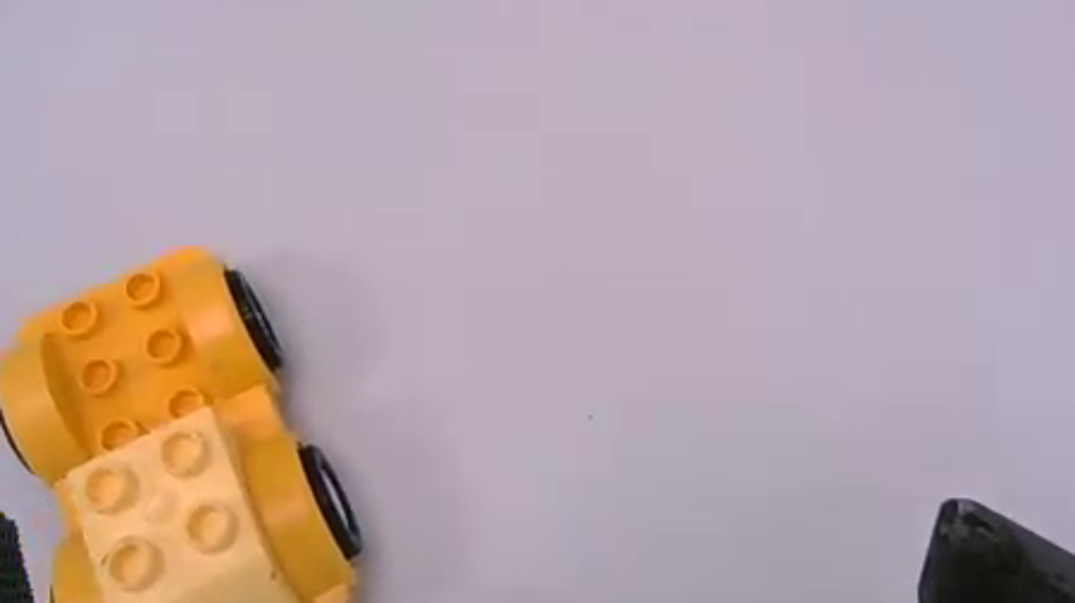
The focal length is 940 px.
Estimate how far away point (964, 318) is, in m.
0.23
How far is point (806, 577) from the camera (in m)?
0.21
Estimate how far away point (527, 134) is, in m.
0.26
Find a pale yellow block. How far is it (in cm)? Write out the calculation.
Pixel: (201, 599)
Endpoints: (103, 594), (258, 525)
Size in the image = √((258 − 103)² + (594 − 525)²) = 170 px
Real size ≈ 3.1 cm
Distance from the camera = focal length × real size ÷ size in the image = 940 × 3.1 ÷ 170 = 17.1 cm
